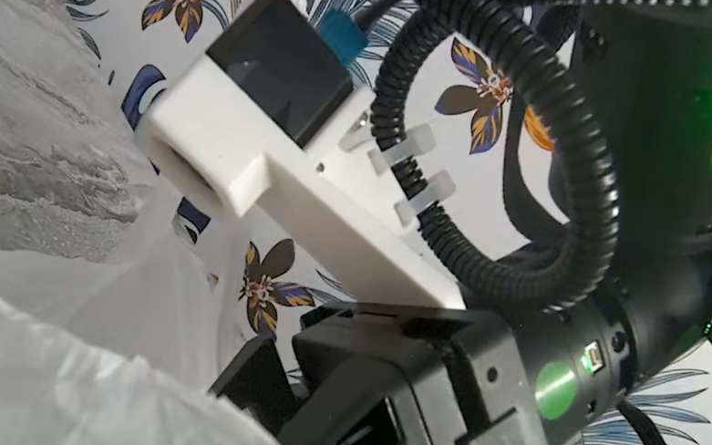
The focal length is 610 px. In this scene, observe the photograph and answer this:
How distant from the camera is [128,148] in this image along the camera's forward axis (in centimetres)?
69.7

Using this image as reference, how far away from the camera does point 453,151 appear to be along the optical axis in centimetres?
71.4

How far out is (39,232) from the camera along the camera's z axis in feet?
1.605

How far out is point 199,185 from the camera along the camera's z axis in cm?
15.4

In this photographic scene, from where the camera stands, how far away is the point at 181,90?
0.147m

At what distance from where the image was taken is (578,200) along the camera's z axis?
15.6cm

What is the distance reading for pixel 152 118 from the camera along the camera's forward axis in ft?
0.473

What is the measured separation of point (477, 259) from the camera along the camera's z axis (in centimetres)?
18.6

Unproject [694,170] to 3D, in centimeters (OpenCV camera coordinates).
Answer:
(9.8, -1.4, 17.9)

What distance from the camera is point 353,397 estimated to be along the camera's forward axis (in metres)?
0.153

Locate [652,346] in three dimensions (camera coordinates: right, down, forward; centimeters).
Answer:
(9.9, 3.9, 20.0)

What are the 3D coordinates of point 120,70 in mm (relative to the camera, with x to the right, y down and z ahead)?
(-301, -178, 815)
